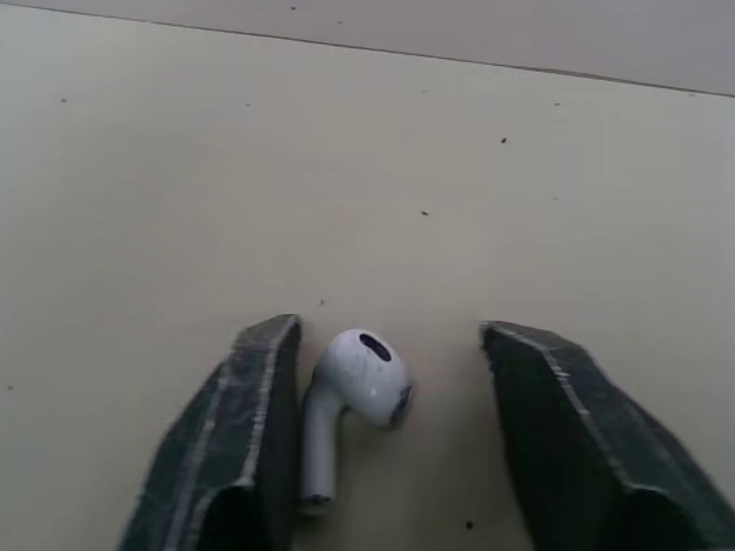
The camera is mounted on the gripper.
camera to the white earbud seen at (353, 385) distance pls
Around 89 millimeters.
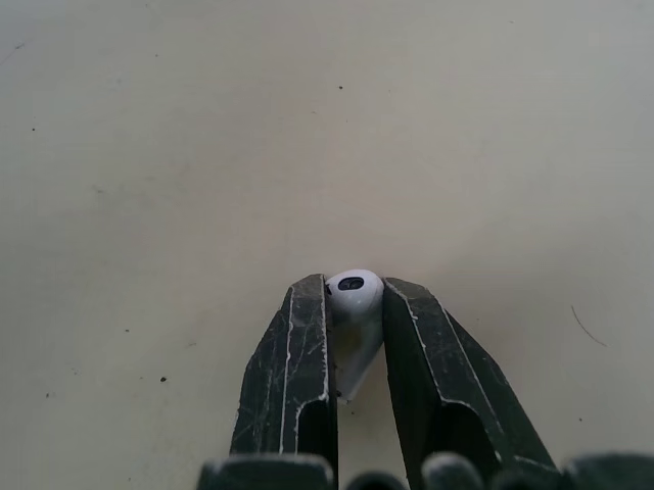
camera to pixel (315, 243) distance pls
Around 113 millimeters.
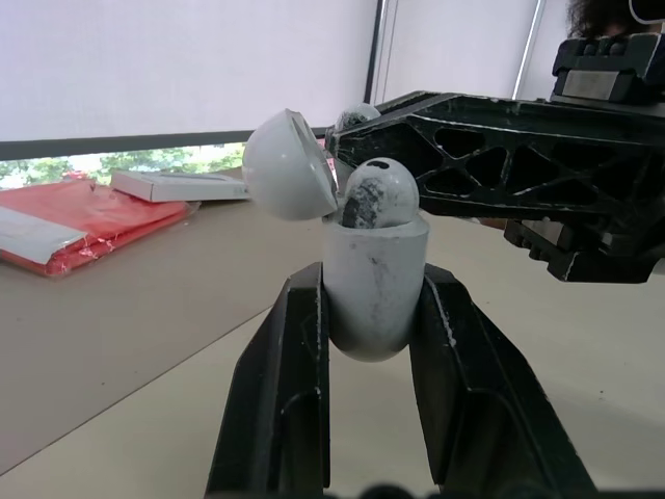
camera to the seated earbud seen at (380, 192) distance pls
Around 71 millimeters.
